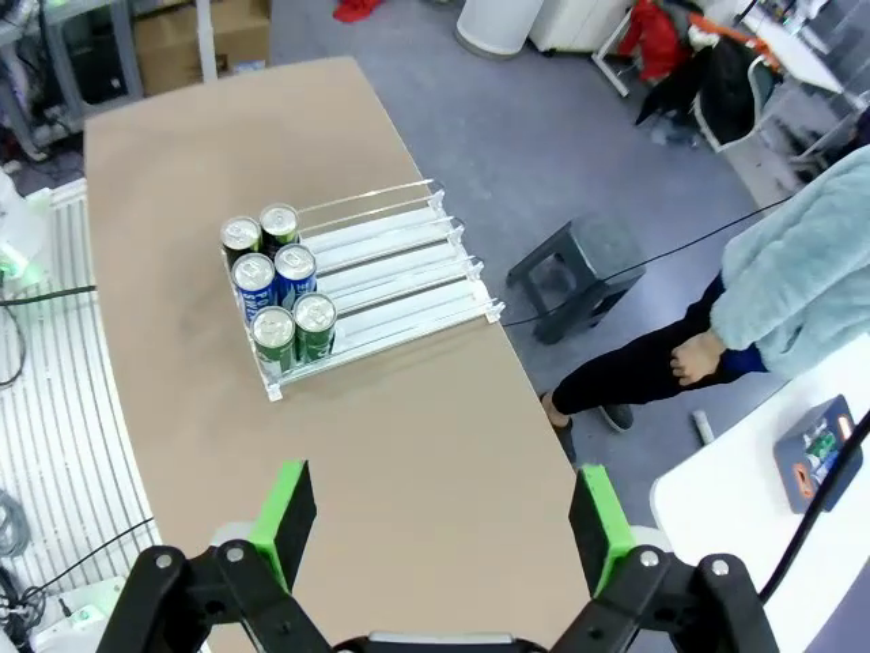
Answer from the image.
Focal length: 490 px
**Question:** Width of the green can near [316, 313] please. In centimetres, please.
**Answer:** approximately 4.5 cm

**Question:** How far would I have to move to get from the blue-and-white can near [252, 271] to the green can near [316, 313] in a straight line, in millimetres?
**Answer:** approximately 98 mm

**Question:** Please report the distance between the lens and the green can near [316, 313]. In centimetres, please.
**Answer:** approximately 57.1 cm

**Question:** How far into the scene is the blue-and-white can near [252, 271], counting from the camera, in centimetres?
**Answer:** approximately 56.9 cm

